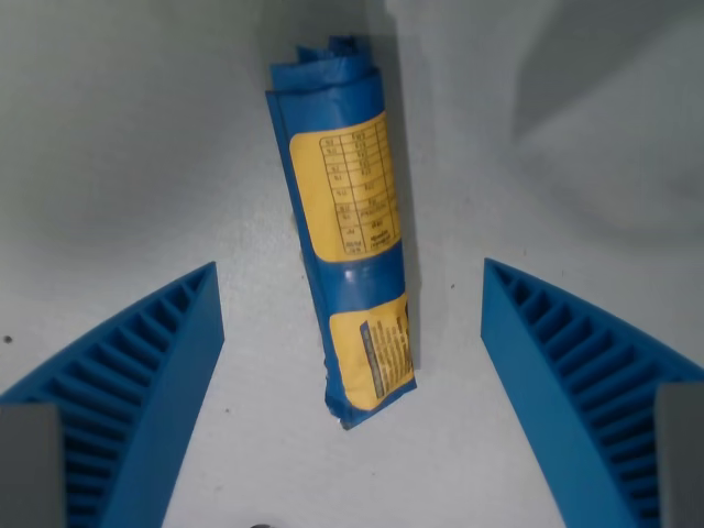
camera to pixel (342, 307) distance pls 25.2 cm.
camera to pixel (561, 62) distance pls 23.9 cm.
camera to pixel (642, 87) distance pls 24.3 cm.
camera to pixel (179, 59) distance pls 23.7 cm.
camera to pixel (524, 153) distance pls 25.4 cm.
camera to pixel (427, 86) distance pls 24.2 cm.
